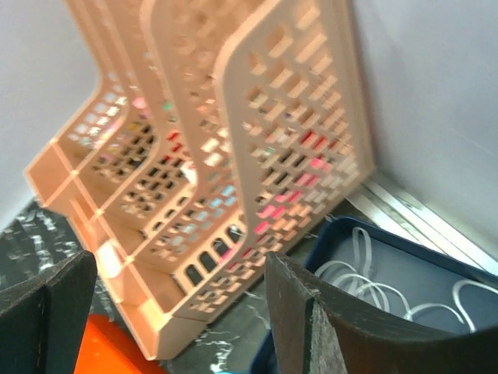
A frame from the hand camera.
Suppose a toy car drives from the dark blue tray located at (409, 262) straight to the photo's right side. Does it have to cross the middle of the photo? no
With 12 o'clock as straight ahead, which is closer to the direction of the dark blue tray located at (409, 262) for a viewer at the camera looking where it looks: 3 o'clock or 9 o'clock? 3 o'clock
